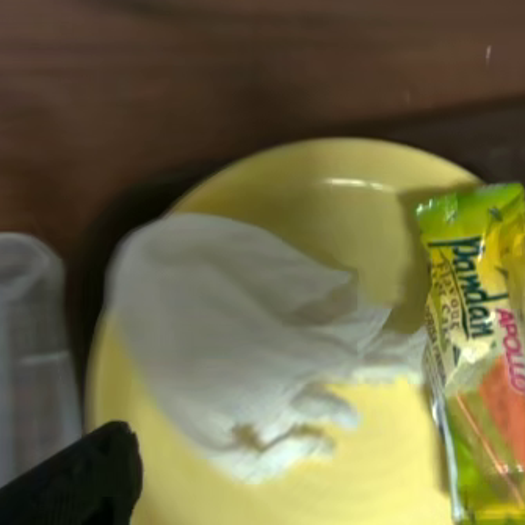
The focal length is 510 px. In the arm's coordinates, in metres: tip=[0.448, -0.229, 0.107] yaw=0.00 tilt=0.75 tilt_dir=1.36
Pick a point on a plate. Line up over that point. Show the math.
Plate: at (348, 188)
Spot straight below the gripper: (281, 426)
Offset right in the image: about 0.024 m
Offset up in the image: about 0.096 m
Image right, in the arm's axes = (cos(yaw), sin(yaw)) = (cos(0.00), sin(0.00)) = (1.000, 0.000)
Image up, in the arm's axes = (-sin(yaw), cos(yaw)) = (0.000, 1.000)
Move = offset right * image right + offset up * image up = 0.024 * (1.000, 0.000) + 0.096 * (0.000, 1.000) = (0.024, 0.096) m
New position = tip + move = (0.448, -0.229) + (0.024, 0.096) = (0.472, -0.133) m
Length of the move = sqrt(0.024^2 + 0.096^2) = 0.099 m
Lined up already (within 0.02 m)? 0.099 >= 0.02, so no
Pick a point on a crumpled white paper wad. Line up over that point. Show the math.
Crumpled white paper wad: at (246, 351)
Spot straight below the gripper: (281, 426)
Offset right in the image: about -0.014 m
Offset up in the image: about 0.025 m
Image right, in the arm's axes = (cos(yaw), sin(yaw)) = (cos(0.00), sin(0.00)) = (1.000, 0.000)
Image up, in the arm's axes = (-sin(yaw), cos(yaw)) = (0.000, 1.000)
Move = offset right * image right + offset up * image up = -0.014 * (1.000, 0.000) + 0.025 * (0.000, 1.000) = (-0.014, 0.025) m
New position = tip + move = (0.448, -0.229) + (-0.014, 0.025) = (0.434, -0.204) m
Length of the move = sqrt((-0.014)^2 + 0.025^2) = 0.029 m
Lined up already (within 0.02 m)? 0.029 >= 0.02, so no
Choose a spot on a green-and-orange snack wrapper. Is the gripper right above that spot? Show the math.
Green-and-orange snack wrapper: at (489, 359)
Spot straight below the gripper: (281, 426)
Offset right in the image: about 0.079 m
Offset up in the image: about 0.025 m
Image right, in the arm's axes = (cos(yaw), sin(yaw)) = (cos(0.00), sin(0.00)) = (1.000, 0.000)
Image up, in the arm's axes = (-sin(yaw), cos(yaw)) = (0.000, 1.000)
Move = offset right * image right + offset up * image up = 0.079 * (1.000, 0.000) + 0.025 * (0.000, 1.000) = (0.079, 0.025) m
New position = tip + move = (0.448, -0.229) + (0.079, 0.025) = (0.527, -0.204) m
Length of the move = sqrt(0.079^2 + 0.025^2) = 0.083 m
Lined up (within 0.02 m)? 0.083 >= 0.02, so no
